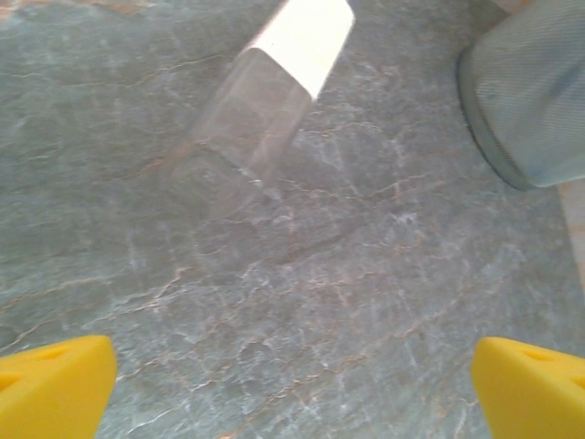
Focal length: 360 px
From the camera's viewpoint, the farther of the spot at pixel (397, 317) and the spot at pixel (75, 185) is the spot at pixel (397, 317).
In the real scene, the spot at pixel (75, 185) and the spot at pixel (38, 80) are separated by 6.0 cm, point to point.
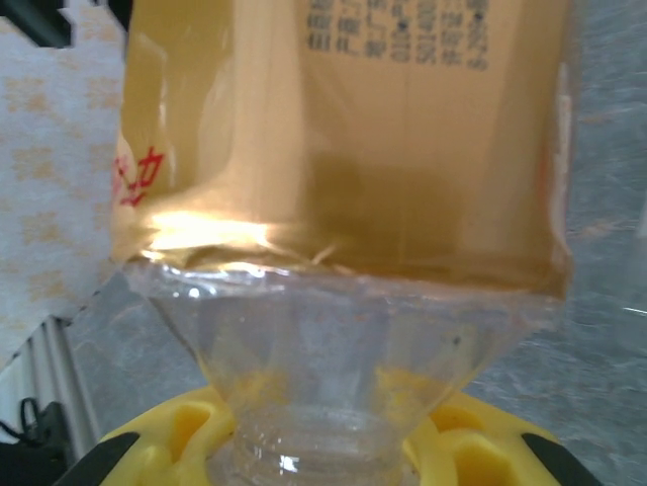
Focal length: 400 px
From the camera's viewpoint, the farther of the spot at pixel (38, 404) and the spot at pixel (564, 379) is the spot at pixel (38, 404).
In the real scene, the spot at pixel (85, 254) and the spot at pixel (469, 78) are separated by 71.3 cm, point to point.
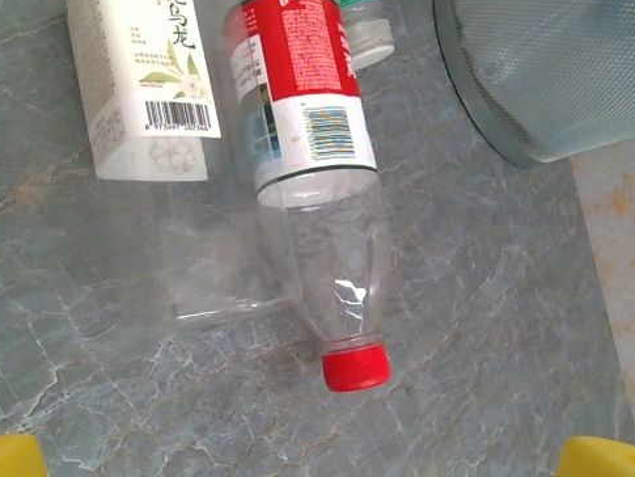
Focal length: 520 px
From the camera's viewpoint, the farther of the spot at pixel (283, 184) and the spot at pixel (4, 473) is the spot at pixel (283, 184).
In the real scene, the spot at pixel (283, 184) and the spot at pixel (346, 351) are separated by 8.3 cm, point to point.
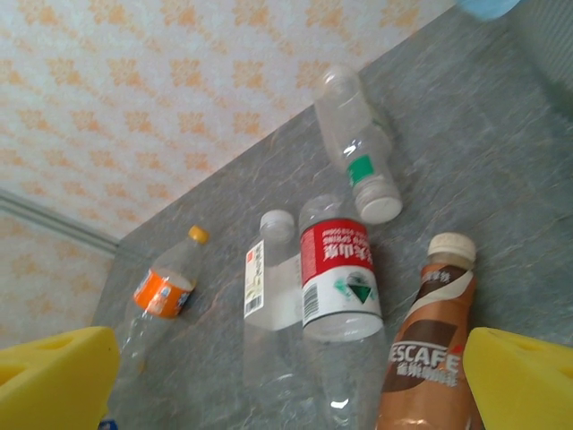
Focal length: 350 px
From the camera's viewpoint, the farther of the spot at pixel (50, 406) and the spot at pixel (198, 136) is the spot at pixel (198, 136).
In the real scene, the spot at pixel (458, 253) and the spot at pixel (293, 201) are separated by 24.8 cm, point to point.
